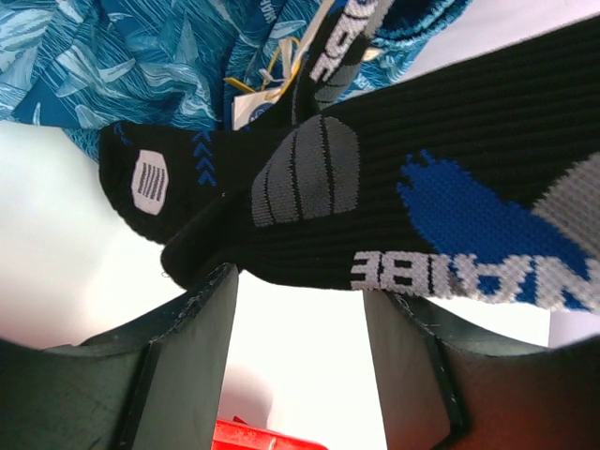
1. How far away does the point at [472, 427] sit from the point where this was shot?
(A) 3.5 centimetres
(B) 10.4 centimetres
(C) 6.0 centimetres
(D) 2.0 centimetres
(C)
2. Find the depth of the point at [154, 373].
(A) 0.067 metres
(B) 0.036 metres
(A)
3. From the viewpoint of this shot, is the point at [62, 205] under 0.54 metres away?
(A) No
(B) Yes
(B)
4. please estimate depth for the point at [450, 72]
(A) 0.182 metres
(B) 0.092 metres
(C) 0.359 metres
(B)
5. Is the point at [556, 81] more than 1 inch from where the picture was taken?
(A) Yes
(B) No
(A)
